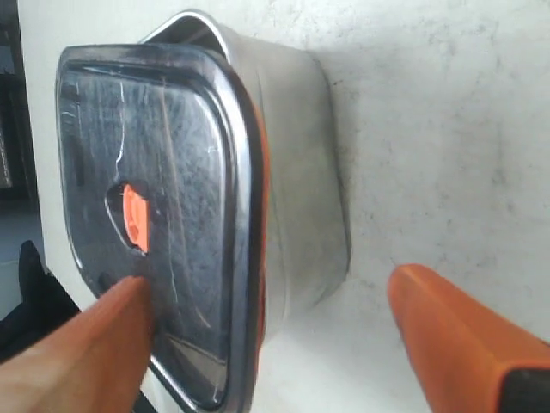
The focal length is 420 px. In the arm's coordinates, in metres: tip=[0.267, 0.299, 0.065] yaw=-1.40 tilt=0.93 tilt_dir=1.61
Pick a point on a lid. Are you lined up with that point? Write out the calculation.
Lid: at (199, 214)
Where the gripper would land if it went straight down: (433, 248)
Gap right in the image ~ -0.040 m
Gap up in the image ~ 0.017 m
Image right, in the arm's axes = (cos(yaw), sin(yaw)) = (cos(-1.40), sin(-1.40)) = (0.170, -0.985)
Image up, in the arm's axes = (-sin(yaw), cos(yaw)) = (0.985, 0.170)
Move = gap right * image right + gap up * image up = -0.040 * (0.170, -0.985) + 0.017 * (0.985, 0.170) = (0.010, 0.042) m
Target = tip + move = (0.267, 0.299) + (0.010, 0.042) = (0.277, 0.341) m
Length of the move = sqrt(0.010**2 + 0.042**2) = 0.043 m
Lined up (within 0.02 m)? 0.043 >= 0.02, so no
